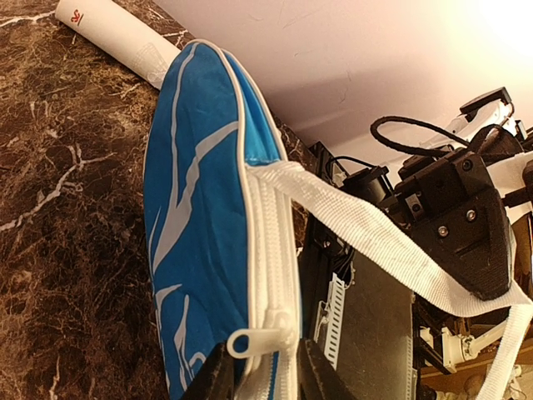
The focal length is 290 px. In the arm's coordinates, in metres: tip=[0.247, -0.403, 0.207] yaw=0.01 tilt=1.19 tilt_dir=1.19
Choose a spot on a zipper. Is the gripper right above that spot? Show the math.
Zipper: pixel (275, 285)
Where the gripper would land: (266, 352)
Offset right in the image ~ -0.005 m, ignoring height (the point only appears right of the landing spot because of the viewpoint)
Offset up in the image ~ 0.023 m
Image right, in the arm's axes = (cos(yaw), sin(yaw)) = (cos(0.01), sin(0.01)) = (1.000, 0.010)
Image up, in the arm's axes = (-sin(yaw), cos(yaw)) = (-0.010, 1.000)
Move = offset right * image right + offset up * image up = -0.005 * (1.000, 0.010) + 0.023 * (-0.010, 1.000) = (-0.005, 0.023) m
New position = tip + move = (0.247, -0.403) + (-0.005, 0.023) = (0.242, -0.380) m
Distance to move = sqrt((-0.005)**2 + 0.023**2) = 0.024 m
Lined up (within 0.02 m)? 0.024 >= 0.02, so no
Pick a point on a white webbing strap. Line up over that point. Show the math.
White webbing strap: pixel (351, 217)
Where the gripper would land: (266, 352)
Offset right in the image ~ 0.014 m
Offset up in the image ~ 0.048 m
Image right, in the arm's axes = (cos(yaw), sin(yaw)) = (cos(0.01), sin(0.01)) = (1.000, 0.010)
Image up, in the arm's axes = (-sin(yaw), cos(yaw)) = (-0.010, 1.000)
Move = offset right * image right + offset up * image up = 0.014 * (1.000, 0.010) + 0.048 * (-0.010, 1.000) = (0.014, 0.048) m
New position = tip + move = (0.247, -0.403) + (0.014, 0.048) = (0.261, -0.355) m
Distance to move = sqrt(0.014**2 + 0.048**2) = 0.050 m
Lined up before moving (within 0.02 m)? 0.050 >= 0.02, so no
